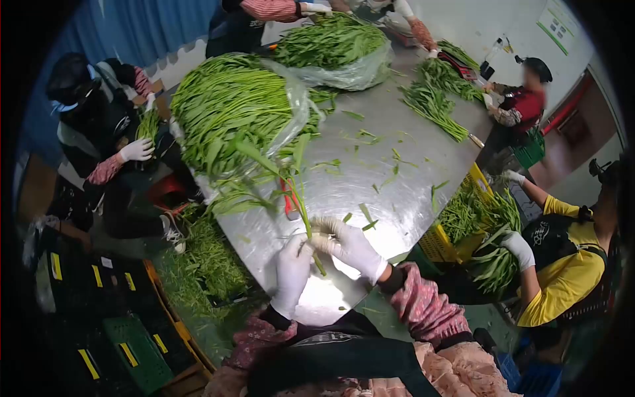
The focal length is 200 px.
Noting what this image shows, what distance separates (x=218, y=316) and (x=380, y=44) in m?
1.75

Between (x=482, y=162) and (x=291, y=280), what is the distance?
5.700 ft

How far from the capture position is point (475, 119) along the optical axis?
117.4 cm

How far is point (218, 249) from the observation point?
3.332 ft

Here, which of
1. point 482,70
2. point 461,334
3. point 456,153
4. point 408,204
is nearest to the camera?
point 461,334

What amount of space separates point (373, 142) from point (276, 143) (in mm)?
332

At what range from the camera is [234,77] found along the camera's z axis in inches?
22.18

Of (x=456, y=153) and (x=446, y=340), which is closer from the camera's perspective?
(x=446, y=340)

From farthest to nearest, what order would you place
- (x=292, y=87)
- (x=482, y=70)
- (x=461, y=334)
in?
(x=482, y=70), (x=292, y=87), (x=461, y=334)

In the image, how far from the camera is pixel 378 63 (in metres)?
0.72

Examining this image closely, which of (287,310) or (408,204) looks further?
(408,204)

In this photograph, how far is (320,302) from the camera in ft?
1.59

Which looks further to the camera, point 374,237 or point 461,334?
point 374,237

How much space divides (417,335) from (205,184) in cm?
68.3

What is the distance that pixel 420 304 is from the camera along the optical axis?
30.1 centimetres

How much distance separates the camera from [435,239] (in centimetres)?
92.4

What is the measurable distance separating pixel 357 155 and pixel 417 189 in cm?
23.9

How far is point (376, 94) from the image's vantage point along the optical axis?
2.640 ft

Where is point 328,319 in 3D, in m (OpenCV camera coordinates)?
(0.013, 0.315, 0.465)

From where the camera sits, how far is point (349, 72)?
0.69m

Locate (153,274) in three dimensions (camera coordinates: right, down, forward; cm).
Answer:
(-112.8, 50.0, 92.2)

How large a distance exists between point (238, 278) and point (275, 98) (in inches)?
36.99

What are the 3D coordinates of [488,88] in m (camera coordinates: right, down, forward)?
(1.201, -0.803, 0.943)
